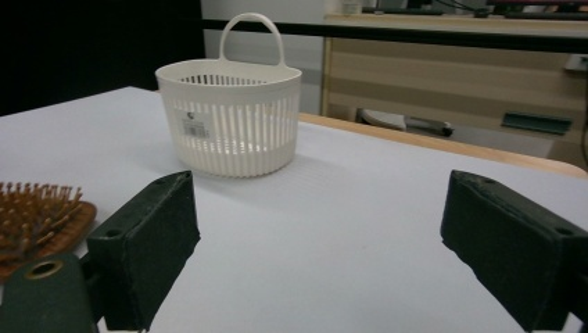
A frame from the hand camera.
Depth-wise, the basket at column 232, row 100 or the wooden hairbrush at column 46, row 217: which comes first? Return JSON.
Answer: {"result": "wooden hairbrush"}
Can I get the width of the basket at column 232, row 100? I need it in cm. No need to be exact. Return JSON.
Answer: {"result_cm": 14}
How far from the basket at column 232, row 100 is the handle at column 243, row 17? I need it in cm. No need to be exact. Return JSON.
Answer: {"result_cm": 13}
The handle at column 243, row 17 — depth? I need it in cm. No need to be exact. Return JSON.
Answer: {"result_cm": 34}
